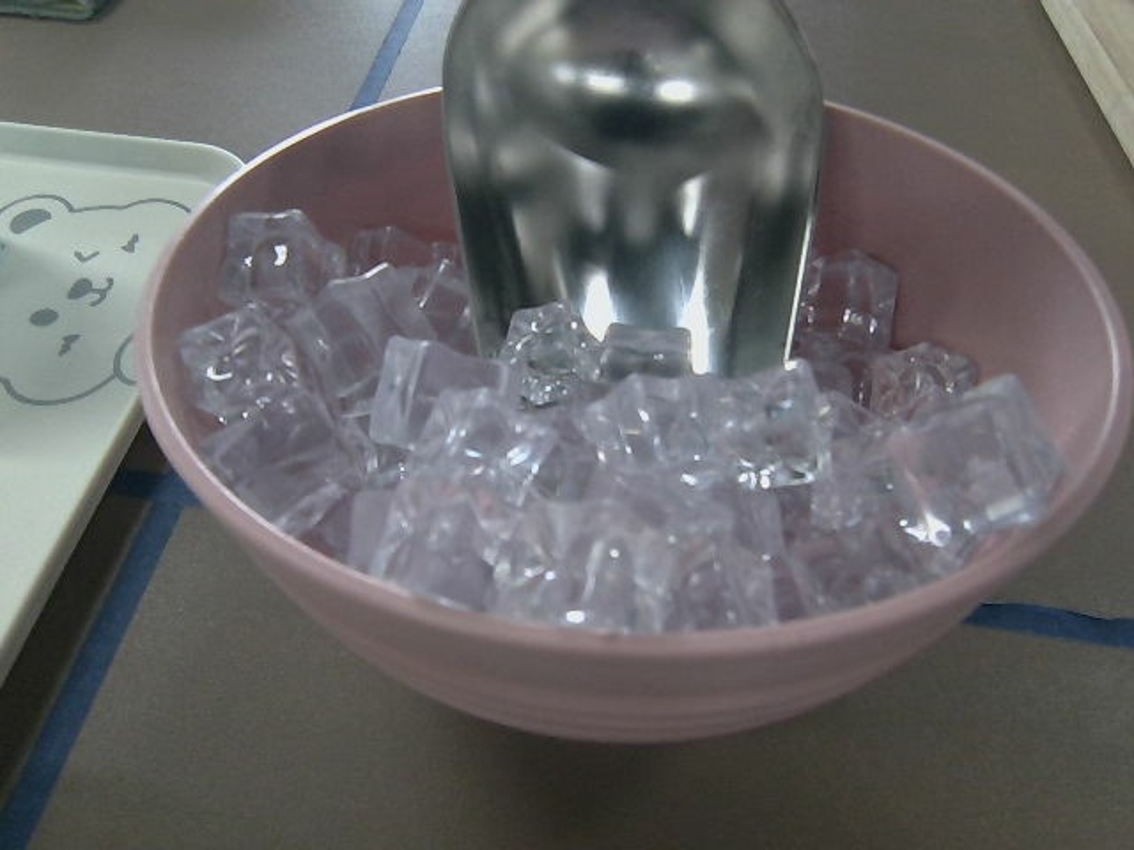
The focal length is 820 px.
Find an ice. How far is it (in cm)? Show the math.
Location: (280, 261)
Edge pixels: (227, 253), (344, 267)
Apparent size = √((344 − 227)² + (267 − 253)²) = 118 px
Actual size ≈ 2.9 cm
Distance from the camera = focal length × actual size ÷ apparent size = 820 × 2.9 ÷ 118 = 20.2 cm
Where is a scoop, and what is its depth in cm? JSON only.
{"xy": [640, 193], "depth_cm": 20.6}
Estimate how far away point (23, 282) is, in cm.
30.2
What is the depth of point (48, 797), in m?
0.203
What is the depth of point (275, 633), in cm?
23.0
